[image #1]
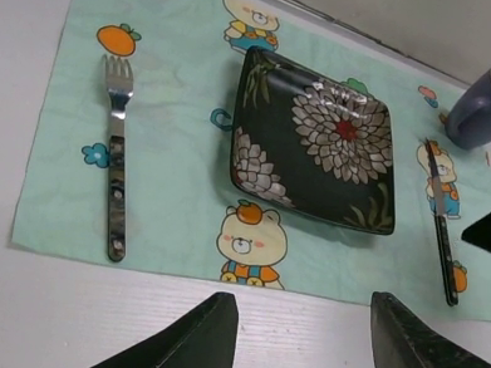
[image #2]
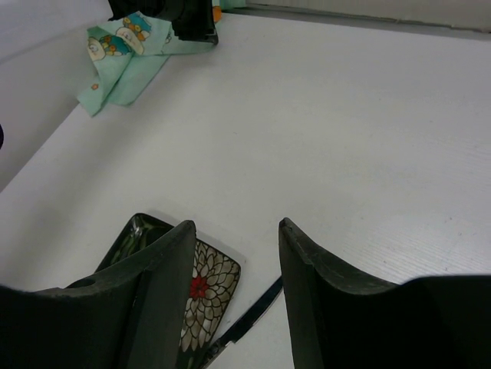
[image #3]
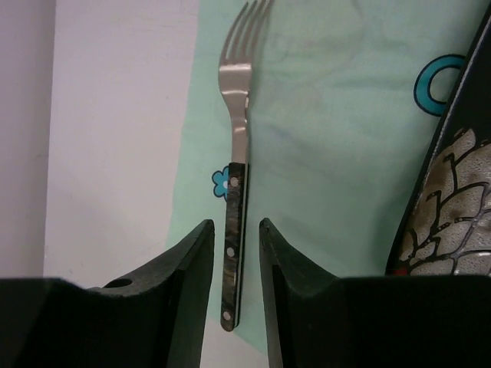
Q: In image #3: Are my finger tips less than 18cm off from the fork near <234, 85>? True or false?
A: True
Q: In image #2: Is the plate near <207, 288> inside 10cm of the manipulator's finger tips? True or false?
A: False
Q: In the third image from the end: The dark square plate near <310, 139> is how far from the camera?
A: 54.6cm
